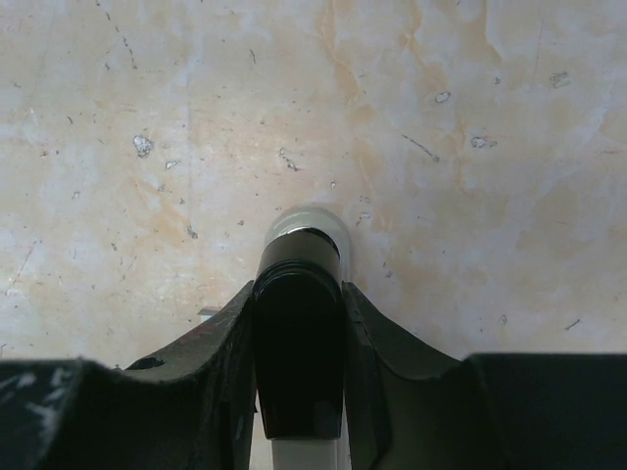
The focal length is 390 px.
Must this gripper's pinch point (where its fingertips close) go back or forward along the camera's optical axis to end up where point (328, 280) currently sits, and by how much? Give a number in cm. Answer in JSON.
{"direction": "back", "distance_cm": 3.6}

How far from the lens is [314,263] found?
11.5cm

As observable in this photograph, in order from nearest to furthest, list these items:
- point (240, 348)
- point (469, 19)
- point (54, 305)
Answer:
point (240, 348), point (469, 19), point (54, 305)

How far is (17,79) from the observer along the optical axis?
0.166 m

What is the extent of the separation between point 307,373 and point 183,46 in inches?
5.50

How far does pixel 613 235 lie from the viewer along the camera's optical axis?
16.2 centimetres

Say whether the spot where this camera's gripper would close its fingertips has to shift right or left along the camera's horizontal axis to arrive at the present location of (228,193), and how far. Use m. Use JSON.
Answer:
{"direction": "left", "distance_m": 0.033}

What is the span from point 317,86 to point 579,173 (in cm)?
11.6

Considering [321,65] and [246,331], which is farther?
[321,65]

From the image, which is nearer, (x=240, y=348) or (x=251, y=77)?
(x=240, y=348)

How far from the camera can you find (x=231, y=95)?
0.532 feet

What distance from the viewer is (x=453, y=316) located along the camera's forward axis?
0.172 meters

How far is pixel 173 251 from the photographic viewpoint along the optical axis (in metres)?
0.174

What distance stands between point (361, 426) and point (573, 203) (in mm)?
133

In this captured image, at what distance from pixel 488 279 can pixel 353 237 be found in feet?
0.205

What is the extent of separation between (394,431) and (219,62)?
153 millimetres

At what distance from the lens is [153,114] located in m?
0.165

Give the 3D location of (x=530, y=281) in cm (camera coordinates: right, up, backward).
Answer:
(9.5, -1.9, -16.7)

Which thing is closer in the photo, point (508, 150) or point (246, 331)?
point (246, 331)

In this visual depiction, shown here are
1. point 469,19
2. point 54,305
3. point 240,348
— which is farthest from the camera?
point 54,305

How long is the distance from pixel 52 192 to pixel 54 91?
0.044 meters

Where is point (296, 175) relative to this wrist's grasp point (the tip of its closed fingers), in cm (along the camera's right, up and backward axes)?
(-0.4, 4.7, -1.7)

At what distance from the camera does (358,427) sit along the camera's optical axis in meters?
0.103

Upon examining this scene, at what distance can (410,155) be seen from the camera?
0.162 meters

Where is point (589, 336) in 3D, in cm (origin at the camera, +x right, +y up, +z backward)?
(12.3, -4.4, -17.0)

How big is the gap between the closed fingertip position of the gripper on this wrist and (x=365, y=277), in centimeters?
3.5

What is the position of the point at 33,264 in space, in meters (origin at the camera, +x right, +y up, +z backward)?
(-0.132, -0.013, -0.179)
